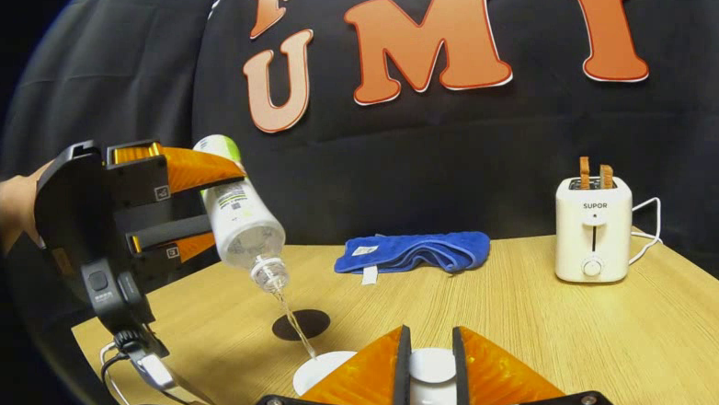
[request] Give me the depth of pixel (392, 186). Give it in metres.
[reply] That's 0.733 metres.
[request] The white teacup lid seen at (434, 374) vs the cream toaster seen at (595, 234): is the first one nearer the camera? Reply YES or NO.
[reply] YES
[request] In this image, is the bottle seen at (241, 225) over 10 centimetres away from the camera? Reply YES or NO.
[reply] YES
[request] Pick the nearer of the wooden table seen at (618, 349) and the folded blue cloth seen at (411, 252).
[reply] The wooden table is closer.
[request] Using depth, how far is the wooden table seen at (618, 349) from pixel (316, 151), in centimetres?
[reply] Just about 81.4 centimetres.
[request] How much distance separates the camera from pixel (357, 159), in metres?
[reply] Pixel (357, 159) sits about 0.756 metres away.
